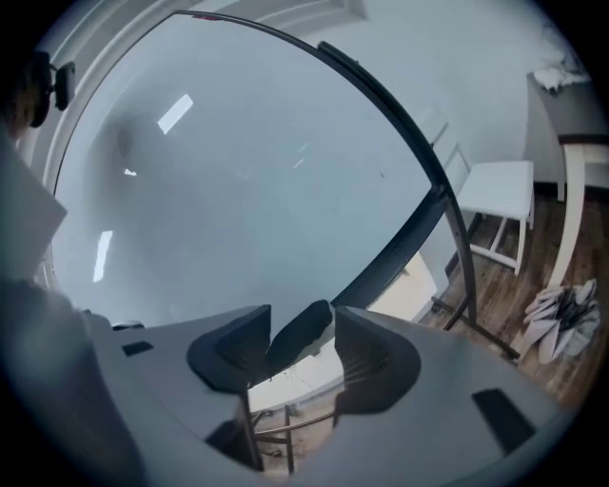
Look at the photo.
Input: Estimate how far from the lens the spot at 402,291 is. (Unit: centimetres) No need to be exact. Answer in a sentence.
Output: The spot at 402,291 is at a depth of 90cm.
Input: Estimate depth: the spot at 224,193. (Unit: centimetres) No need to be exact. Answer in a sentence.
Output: The spot at 224,193 sits 17cm from the camera.
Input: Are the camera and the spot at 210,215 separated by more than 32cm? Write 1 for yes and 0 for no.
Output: 0
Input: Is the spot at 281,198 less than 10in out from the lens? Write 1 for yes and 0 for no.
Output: 1
